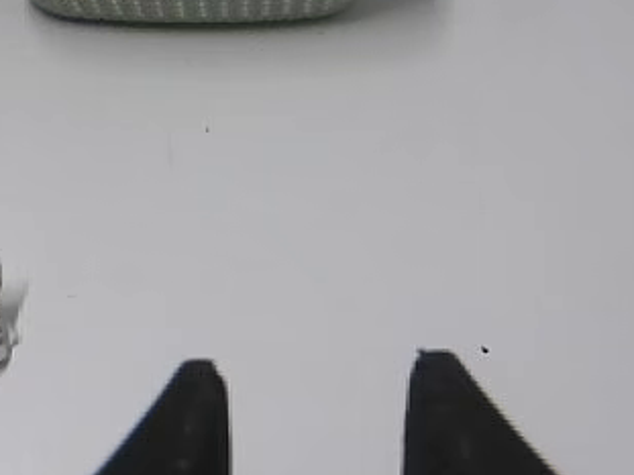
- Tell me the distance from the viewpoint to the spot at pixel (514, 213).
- Roughly 16.6 in from the viewpoint.
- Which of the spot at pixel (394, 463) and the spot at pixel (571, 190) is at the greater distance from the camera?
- The spot at pixel (571, 190) lies farther out.
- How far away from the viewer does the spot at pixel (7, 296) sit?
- Approximately 15.5 in.
